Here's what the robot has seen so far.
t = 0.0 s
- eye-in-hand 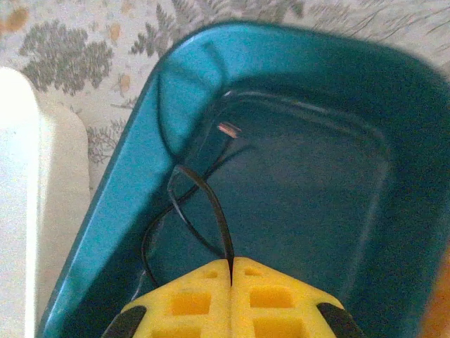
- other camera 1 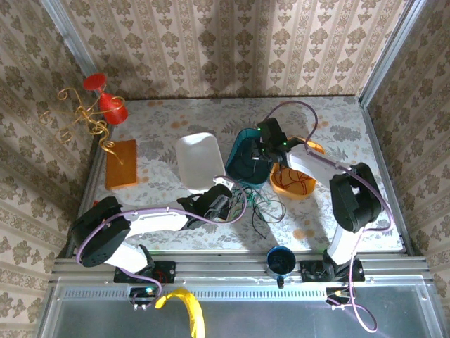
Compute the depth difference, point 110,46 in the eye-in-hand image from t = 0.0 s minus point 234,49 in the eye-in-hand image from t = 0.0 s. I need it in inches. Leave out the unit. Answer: 4.0
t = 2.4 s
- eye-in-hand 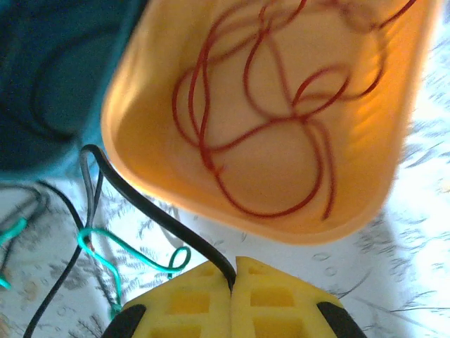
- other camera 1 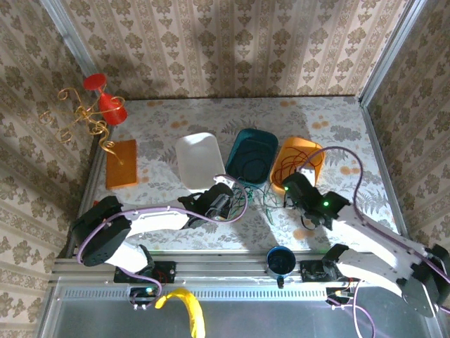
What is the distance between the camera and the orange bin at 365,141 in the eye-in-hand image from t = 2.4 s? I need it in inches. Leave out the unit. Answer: 7.0
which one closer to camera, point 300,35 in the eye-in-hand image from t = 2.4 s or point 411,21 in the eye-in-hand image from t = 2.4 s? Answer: point 411,21 in the eye-in-hand image from t = 2.4 s
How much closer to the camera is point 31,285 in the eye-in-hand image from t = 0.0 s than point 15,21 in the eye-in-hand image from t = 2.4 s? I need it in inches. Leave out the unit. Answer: 3.5
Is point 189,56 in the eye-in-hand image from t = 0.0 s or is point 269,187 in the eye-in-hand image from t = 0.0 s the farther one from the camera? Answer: point 269,187 in the eye-in-hand image from t = 0.0 s
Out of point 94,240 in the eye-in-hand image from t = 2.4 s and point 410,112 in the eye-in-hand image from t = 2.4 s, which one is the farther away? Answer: point 94,240 in the eye-in-hand image from t = 2.4 s
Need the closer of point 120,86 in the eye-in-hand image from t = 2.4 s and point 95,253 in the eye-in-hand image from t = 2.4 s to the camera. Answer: point 120,86 in the eye-in-hand image from t = 2.4 s
